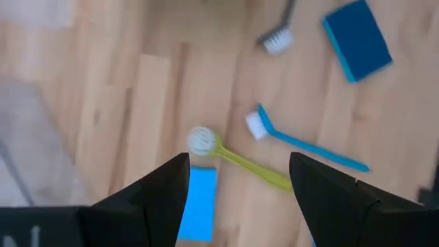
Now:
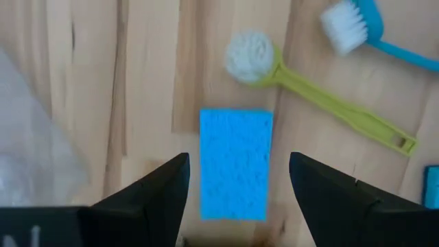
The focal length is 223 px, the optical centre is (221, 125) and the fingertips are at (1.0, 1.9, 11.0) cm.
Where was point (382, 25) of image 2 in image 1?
[271, 123]
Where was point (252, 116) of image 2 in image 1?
[204, 174]
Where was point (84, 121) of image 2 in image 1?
[96, 172]
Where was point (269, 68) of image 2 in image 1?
[213, 147]
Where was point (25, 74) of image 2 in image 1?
[61, 138]
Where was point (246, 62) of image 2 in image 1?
[199, 144]
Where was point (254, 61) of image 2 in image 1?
[204, 144]
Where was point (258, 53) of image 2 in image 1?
[206, 139]
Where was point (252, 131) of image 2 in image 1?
[205, 183]
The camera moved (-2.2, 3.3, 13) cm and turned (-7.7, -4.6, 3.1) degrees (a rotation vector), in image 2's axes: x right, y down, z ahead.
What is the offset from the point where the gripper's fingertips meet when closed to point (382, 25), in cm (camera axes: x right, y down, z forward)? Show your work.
Same point in image 1: (271, 123)
Lens distortion: small
Without the rotation = (271, 123) rotated by (7.7, 4.6, -3.1) degrees = (290, 89)
Parallax in x = 290 − 382 = -92 px
Pixels from centre = 290 − 221 = 69 px
Depth = (focal length × move right − pixels from centre × move ahead) / parallax = (223 × (-2.2) − 69 × 13) / (-92) = (-490.6 − 897) / (-92) = -1387.6 / (-92) = 15.1 cm
Right of the camera ≈ 11.1 cm
Down from the camera ≈ -6.9 cm
From the fingertips = (right, down, depth) − fingertips = (11.1, -6.9, 15.1) − (1.0, 1.9, 11.0) = (10.1, -8.8, 4.1) cm
Between the fingers? no
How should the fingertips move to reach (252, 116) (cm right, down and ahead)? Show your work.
Same point in image 1: (204, 174)
Lens distortion: small
Without the rotation = (204, 174) rotated by (7.7, 4.6, -3.1) degrees = (224, 144)
Parallax in x = 224 − 252 = -28 px
Pixels from centre = 224 − 221 = 3 px
Depth = (focal length × move right − pixels from centre × move ahead) / parallax = (223 × (-2.2) − 3 × 13) / (-28) = (-490.6 − 39) / (-28) = -529.6 / (-28) = 18.9 cm
Right of the camera = (x − centre x) × depth / focal length = (252 − 221) × 18.9 / 223 = 2.6 cm
Down from the camera = (y − centre y) × depth / focal length = (116 − 125) × 18.9 / 223 = -0.8 cm
From the fingertips = (right, down, depth) − fingertips = (2.6, -0.8, 18.9) − (1.0, 1.9, 11.0) = (1.6, -2.7, 7.9) cm
Between the fingers? no
